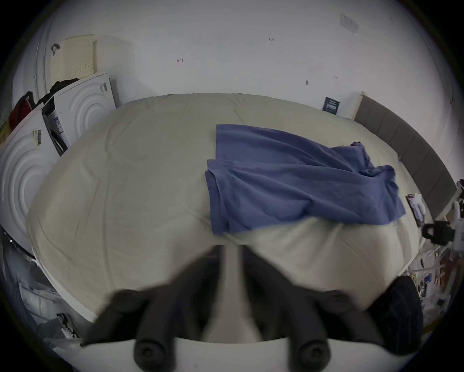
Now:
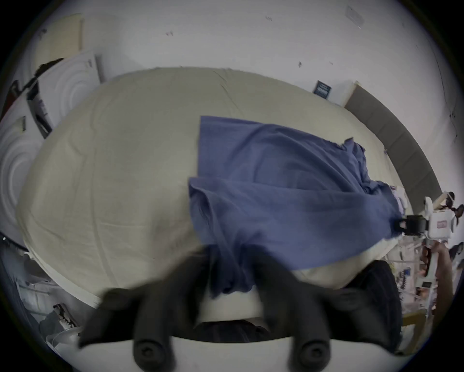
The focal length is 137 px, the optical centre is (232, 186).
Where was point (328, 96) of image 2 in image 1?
[337, 111]
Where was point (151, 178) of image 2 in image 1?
[163, 208]
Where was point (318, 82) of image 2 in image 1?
[327, 99]
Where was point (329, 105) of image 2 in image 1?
[340, 121]
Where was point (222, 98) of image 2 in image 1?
[236, 122]
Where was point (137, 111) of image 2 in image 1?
[150, 136]
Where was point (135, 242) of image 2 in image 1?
[144, 275]
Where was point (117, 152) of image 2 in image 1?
[129, 178]
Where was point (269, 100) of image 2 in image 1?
[282, 122]
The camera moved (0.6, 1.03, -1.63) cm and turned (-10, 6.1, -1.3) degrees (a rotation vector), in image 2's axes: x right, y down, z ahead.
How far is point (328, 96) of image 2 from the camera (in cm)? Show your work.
Match in image 1: (337, 111)
Lens distortion: too large to triangulate
Depth by eye ≈ 91.1 cm
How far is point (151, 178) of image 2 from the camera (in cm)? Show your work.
Match in image 1: (163, 208)
Lens distortion: too large to triangulate
Depth by eye ≈ 20.5 cm
